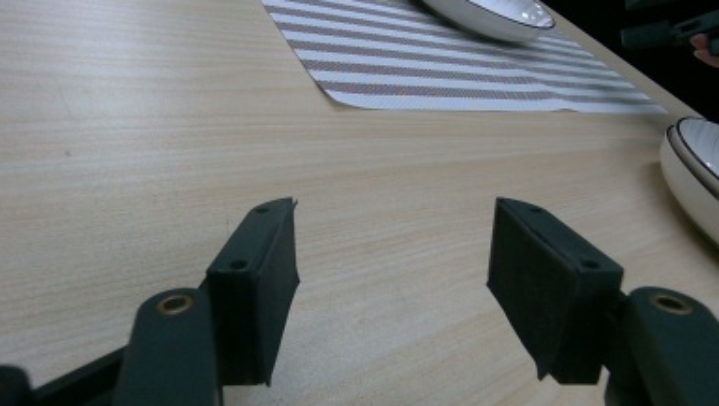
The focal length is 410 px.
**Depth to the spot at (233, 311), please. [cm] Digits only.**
7.0

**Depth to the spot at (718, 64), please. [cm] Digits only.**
36.1

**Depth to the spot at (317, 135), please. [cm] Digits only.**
19.5

